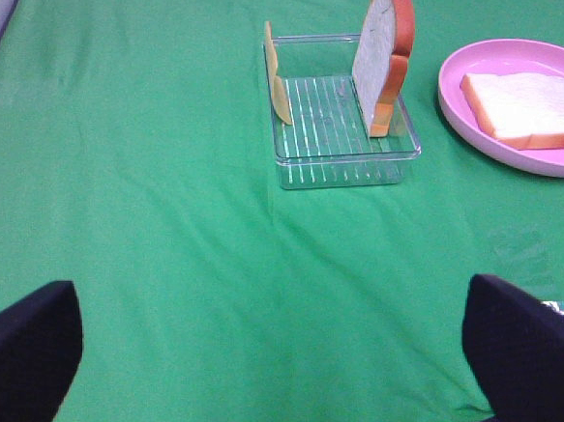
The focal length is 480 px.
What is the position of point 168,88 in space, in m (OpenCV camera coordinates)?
(-0.131, -0.143, 0.546)

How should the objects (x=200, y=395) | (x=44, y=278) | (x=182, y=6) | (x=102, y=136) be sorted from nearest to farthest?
(x=200, y=395)
(x=44, y=278)
(x=102, y=136)
(x=182, y=6)

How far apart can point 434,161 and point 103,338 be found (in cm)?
34.7

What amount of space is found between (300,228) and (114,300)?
0.551ft

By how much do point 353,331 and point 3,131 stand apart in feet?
1.33

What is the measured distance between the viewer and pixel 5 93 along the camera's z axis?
0.53 meters

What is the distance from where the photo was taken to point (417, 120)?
0.53 m

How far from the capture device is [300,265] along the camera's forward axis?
41.2cm

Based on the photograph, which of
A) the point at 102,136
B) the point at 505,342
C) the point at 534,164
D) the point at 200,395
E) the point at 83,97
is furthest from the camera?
the point at 83,97

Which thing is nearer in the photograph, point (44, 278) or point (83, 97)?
point (44, 278)

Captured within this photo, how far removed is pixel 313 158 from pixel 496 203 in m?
0.18

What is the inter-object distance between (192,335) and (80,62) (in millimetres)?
382

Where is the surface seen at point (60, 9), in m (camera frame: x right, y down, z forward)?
(-0.302, -0.276, 0.637)

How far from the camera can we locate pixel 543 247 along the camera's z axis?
1.411ft

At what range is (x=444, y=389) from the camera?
35.5cm

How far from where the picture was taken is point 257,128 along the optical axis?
0.51 m

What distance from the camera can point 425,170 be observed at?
0.48 metres

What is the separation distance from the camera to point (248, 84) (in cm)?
55.4

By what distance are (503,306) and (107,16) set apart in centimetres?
65.8

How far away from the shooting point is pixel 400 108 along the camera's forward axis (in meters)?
0.47

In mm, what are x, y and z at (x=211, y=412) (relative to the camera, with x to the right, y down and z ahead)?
(-49, 140, 340)

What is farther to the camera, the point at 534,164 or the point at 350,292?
the point at 534,164

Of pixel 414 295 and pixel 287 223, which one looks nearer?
pixel 414 295
